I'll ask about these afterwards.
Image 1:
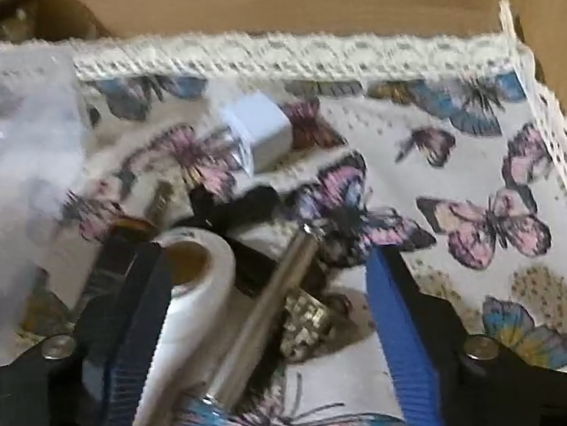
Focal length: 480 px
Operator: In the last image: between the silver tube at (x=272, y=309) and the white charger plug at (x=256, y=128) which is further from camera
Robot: The white charger plug
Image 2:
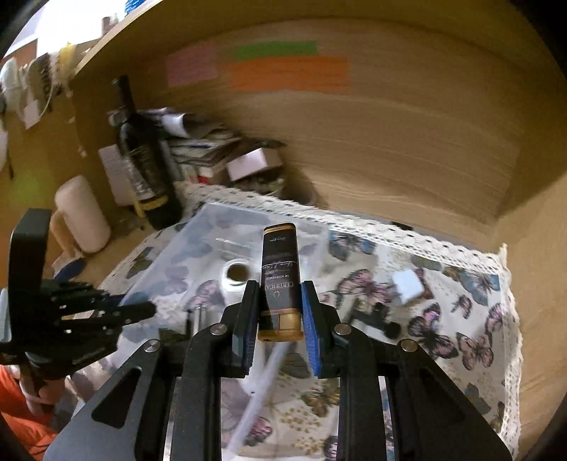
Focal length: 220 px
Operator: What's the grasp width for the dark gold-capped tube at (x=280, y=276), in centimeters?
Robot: 2.2 centimetres
